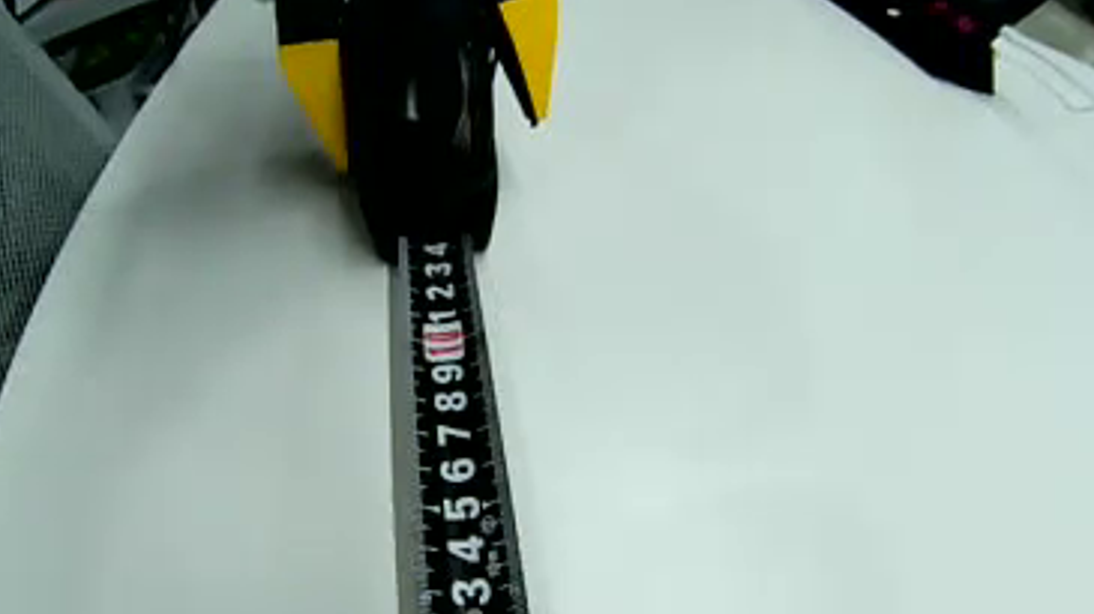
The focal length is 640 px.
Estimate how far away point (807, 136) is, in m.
0.251
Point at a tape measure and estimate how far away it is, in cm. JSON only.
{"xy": [469, 594], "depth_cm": 12.9}
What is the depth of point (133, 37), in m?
1.166
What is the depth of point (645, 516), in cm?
14.9
